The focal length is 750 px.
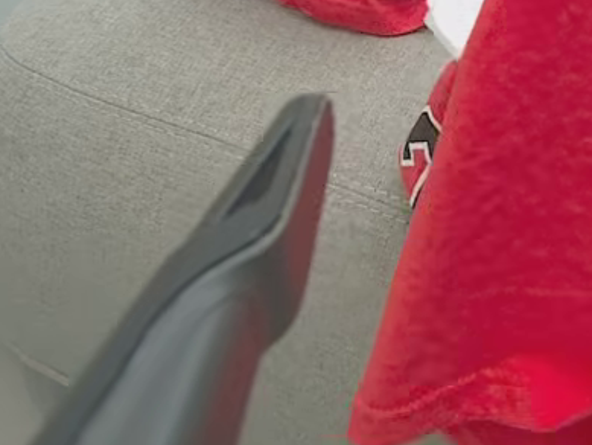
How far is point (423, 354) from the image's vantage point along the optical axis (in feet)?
0.731

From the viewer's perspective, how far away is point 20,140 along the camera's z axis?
0.425 m

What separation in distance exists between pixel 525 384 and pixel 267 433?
0.823 ft

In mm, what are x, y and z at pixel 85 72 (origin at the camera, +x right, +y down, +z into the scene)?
(-107, -79, 409)

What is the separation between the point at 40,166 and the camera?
16.54 inches

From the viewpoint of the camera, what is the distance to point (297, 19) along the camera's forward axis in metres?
0.399

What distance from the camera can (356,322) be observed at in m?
0.356

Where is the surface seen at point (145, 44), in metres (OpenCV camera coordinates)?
(-0.078, -0.094, 0.406)

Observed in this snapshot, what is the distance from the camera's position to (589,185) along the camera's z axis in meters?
0.188

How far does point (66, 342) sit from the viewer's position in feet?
1.625

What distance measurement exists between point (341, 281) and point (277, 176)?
0.874 ft

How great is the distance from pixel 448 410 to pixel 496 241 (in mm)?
54

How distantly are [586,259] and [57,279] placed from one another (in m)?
0.332

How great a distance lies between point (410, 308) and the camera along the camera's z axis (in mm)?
219

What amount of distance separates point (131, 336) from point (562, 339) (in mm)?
158

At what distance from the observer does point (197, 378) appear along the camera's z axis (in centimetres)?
7.3

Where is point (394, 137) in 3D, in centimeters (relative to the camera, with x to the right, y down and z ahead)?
(4.7, -3.9, 35.1)
